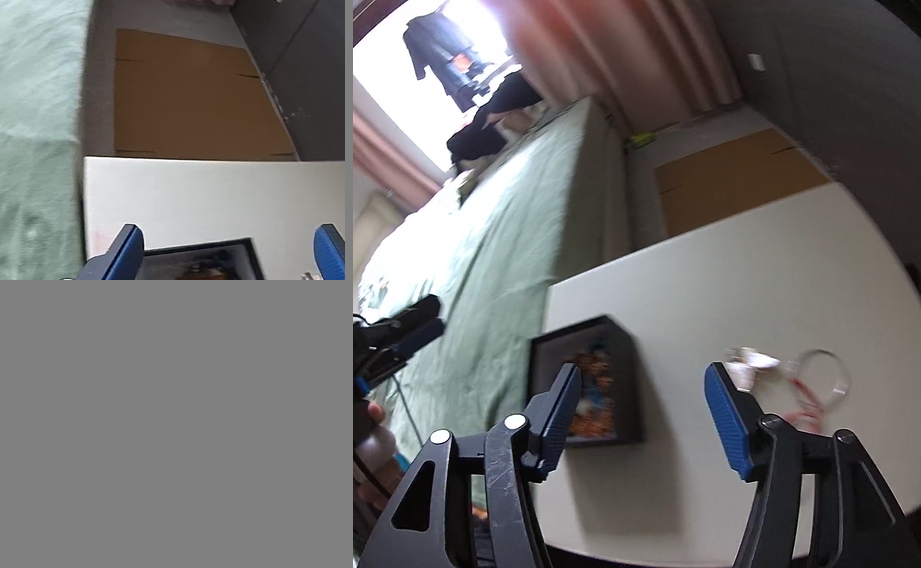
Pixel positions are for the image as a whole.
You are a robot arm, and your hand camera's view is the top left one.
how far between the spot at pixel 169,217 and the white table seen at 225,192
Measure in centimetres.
7.8 cm.
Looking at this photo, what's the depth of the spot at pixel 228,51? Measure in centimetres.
135.6 cm.
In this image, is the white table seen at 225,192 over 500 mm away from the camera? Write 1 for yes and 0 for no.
0
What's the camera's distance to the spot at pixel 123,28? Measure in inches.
48.7 in.
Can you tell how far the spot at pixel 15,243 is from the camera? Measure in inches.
8.9 in.
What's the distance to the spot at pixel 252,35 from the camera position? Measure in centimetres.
139.9 cm.
